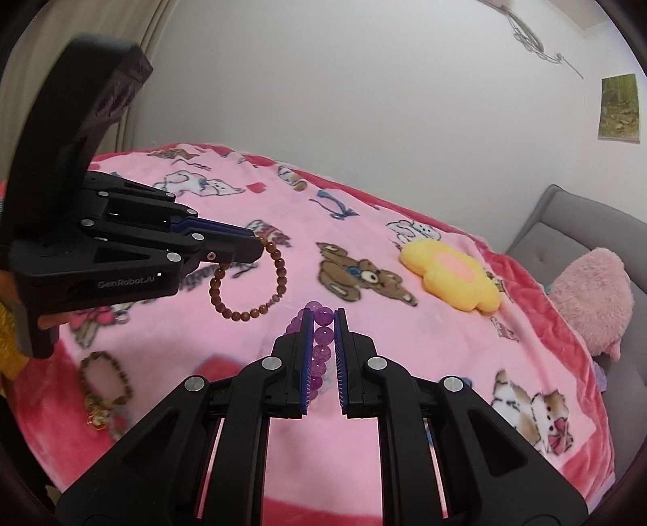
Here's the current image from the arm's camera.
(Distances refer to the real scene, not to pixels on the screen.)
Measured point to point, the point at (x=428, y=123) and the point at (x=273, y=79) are nine hundred five millimetres apart.
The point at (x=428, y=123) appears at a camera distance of one thousand eighty-three millimetres.
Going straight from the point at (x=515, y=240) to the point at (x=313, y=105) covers one thousand four hundred twenty millimetres.
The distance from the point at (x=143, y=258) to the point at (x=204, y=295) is two hundred fifty-four millimetres.
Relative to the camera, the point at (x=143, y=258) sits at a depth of eighty-five millimetres.
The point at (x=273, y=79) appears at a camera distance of one thousand one hundred sixty-two millimetres.
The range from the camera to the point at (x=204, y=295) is three hundred eighteen millimetres.
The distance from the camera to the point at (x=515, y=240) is one thousand one hundred sixty-eight millimetres.
